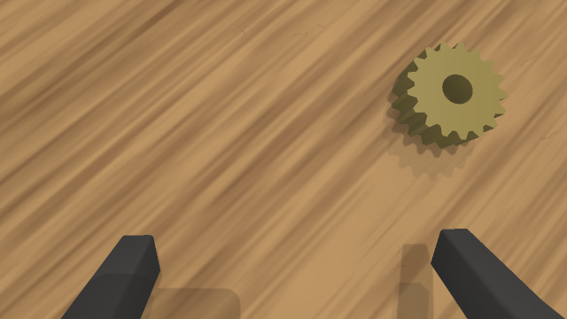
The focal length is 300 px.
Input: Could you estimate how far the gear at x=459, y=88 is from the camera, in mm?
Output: approximately 115 mm
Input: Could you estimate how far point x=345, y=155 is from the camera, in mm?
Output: approximately 115 mm
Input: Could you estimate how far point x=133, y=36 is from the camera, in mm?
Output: approximately 118 mm
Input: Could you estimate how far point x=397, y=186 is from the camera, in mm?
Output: approximately 114 mm
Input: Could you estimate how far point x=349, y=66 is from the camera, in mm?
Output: approximately 122 mm
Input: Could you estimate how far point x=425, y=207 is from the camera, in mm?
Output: approximately 113 mm
